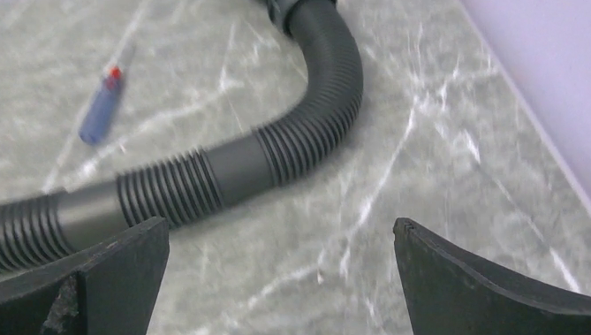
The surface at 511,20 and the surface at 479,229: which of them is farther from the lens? It's the surface at 511,20.
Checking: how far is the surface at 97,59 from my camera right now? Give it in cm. About 38.6 cm from the camera.
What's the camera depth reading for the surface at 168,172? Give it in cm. It's roughly 25.0 cm from the lens.
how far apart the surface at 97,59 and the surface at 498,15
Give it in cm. Just about 41.7 cm.
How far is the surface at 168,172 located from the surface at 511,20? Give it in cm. Just about 36.3 cm.
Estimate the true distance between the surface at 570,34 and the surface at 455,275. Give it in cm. Approximately 32.2 cm.
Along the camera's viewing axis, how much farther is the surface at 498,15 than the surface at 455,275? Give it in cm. 31.4 cm more distance.
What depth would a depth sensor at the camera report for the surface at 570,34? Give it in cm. Around 31.6 cm.
